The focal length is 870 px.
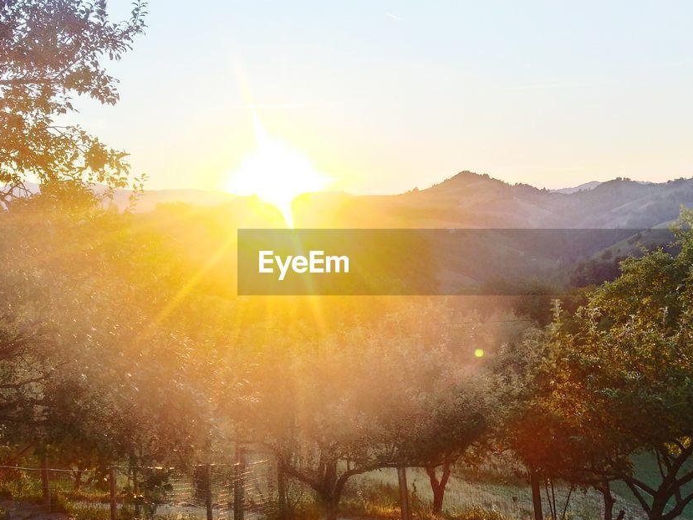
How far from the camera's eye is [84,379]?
547 inches

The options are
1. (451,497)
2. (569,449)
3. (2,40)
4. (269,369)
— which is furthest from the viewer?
(451,497)

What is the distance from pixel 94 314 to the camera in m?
14.1

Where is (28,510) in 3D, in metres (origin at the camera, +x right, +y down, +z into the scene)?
(-9.09, 7.19, 25.54)

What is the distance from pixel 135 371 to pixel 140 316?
4.84 feet

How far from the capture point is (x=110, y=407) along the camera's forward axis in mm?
15246

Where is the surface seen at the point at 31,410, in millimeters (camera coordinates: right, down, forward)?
(-5714, 2744, 16183)

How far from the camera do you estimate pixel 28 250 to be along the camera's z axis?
1371 centimetres

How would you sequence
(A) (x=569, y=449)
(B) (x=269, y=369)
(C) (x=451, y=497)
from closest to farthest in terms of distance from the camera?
1. (A) (x=569, y=449)
2. (B) (x=269, y=369)
3. (C) (x=451, y=497)

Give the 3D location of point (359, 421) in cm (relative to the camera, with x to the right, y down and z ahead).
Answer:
(31, 385, 2071)

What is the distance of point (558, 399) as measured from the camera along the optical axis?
1866 centimetres

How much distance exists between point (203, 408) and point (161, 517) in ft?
20.7

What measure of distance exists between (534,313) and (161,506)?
1836 inches

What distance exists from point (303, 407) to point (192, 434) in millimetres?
5454

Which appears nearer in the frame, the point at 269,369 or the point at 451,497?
the point at 269,369

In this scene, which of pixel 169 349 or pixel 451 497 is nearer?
pixel 169 349

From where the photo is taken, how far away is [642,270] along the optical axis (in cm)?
2454

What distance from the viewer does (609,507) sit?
2384cm

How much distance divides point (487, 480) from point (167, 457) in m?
21.8

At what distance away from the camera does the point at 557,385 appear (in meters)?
18.9

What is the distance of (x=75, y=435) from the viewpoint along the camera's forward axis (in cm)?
1545

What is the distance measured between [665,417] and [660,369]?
1.08 metres

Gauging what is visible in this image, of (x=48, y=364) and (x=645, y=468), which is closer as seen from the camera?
(x=48, y=364)
